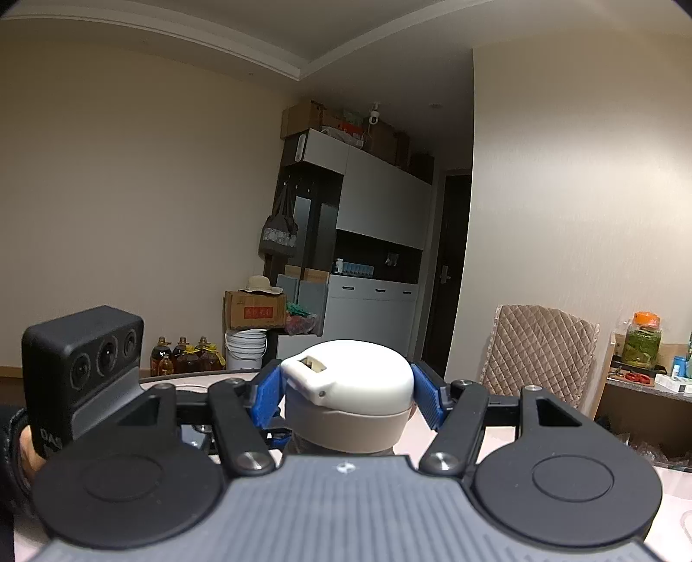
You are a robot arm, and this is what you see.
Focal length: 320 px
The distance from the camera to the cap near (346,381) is 0.12 m.
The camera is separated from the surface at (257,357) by 2.22 m.
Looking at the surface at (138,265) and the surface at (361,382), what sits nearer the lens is the surface at (361,382).
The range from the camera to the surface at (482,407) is 0.08 m.
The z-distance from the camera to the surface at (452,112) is 2.22 m.
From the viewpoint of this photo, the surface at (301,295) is 2.65 m away.
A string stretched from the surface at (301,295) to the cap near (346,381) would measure 2.56 m.
